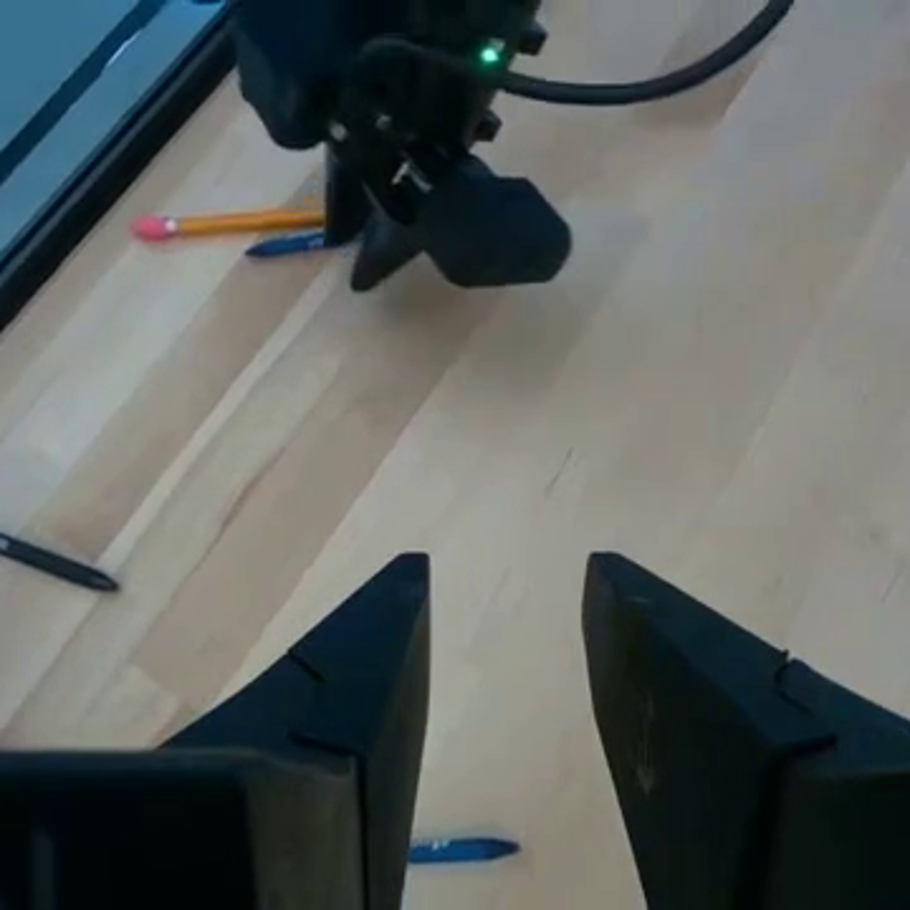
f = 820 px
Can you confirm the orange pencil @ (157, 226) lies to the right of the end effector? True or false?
False.
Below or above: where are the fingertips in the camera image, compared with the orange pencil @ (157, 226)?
Below.
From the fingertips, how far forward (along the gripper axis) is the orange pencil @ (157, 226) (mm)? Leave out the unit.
392
